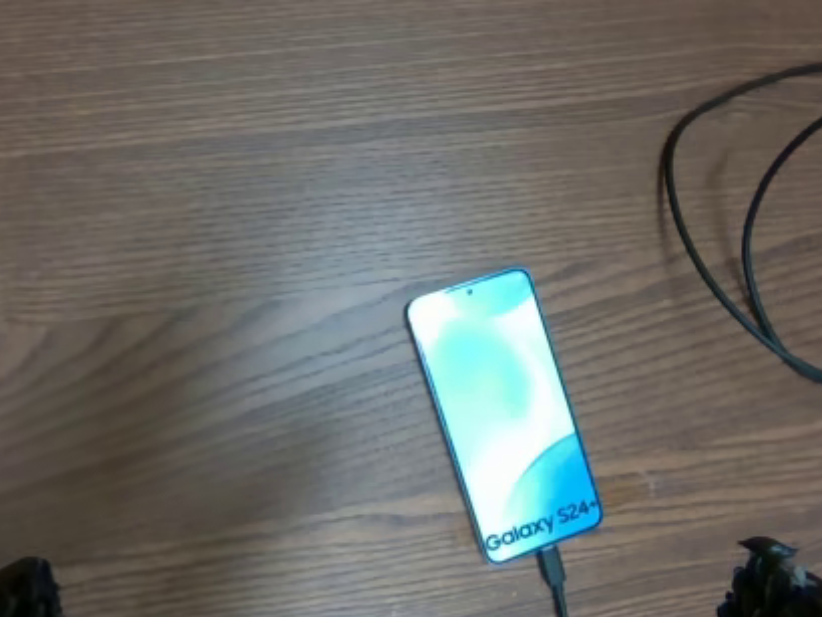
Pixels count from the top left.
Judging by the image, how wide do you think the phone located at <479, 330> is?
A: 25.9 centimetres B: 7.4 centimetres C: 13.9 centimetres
B
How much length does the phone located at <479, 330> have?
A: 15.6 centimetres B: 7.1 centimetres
A
